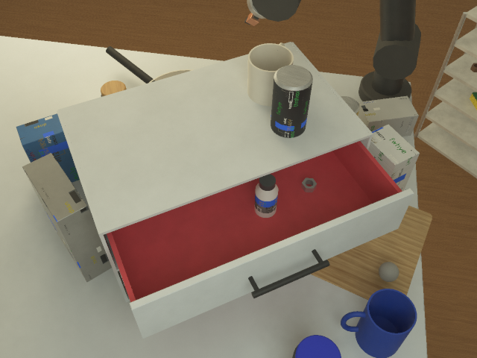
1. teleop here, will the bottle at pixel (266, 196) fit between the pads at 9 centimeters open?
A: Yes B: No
A: Yes
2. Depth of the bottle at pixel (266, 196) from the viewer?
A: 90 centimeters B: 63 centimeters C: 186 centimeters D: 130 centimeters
A: 90 centimeters
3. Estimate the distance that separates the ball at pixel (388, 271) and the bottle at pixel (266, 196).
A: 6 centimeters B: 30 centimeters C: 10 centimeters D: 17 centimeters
B: 30 centimeters
